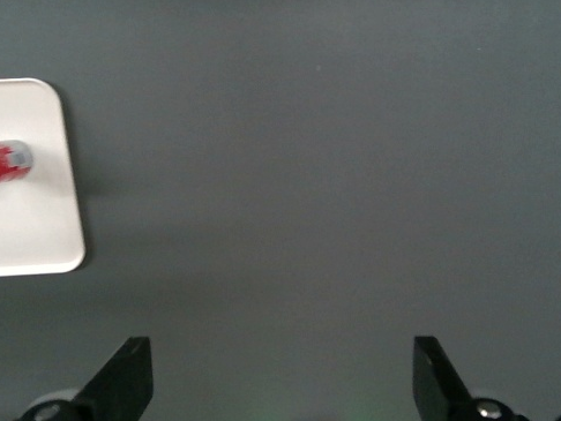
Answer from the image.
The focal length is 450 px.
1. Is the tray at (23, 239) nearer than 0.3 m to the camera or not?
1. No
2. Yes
1
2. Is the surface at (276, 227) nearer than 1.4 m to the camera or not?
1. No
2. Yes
2
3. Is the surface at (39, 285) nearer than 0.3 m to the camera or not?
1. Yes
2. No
2
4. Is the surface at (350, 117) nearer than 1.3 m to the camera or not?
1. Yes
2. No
1
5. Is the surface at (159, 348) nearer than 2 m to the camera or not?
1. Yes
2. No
1
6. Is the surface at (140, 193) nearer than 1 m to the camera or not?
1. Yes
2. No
1
